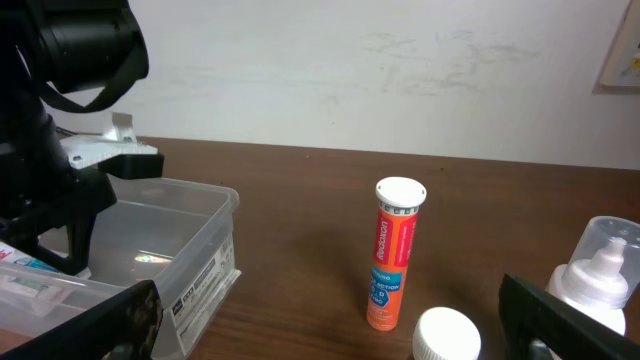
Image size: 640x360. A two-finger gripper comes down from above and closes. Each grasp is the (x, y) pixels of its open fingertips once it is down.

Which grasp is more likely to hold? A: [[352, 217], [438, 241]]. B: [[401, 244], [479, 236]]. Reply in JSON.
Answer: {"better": "A", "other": "finger_hits_object"}

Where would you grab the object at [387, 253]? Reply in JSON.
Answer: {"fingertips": [[357, 217], [435, 230]]}

